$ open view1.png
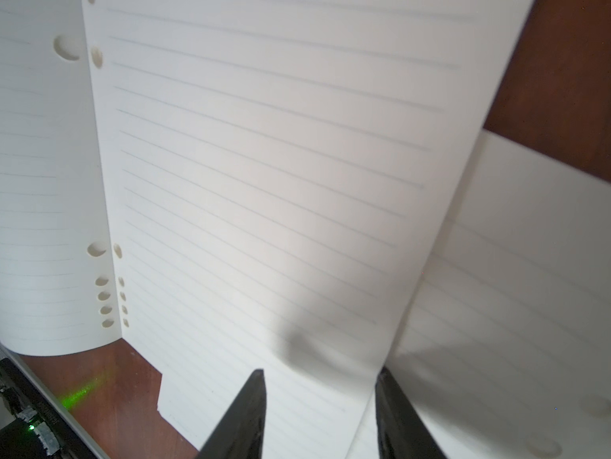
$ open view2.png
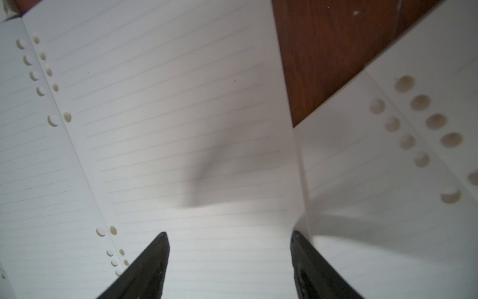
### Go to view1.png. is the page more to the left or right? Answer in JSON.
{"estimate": "right"}

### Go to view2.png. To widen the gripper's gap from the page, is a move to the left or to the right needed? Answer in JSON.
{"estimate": "right"}

